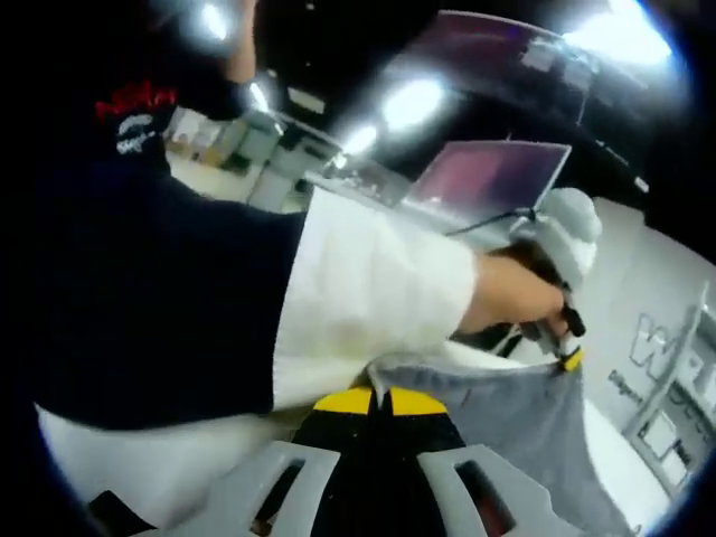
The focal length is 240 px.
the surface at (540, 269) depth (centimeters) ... 16.5
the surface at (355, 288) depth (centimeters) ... 9.0
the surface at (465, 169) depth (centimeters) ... 40.5
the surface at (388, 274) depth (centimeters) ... 9.5
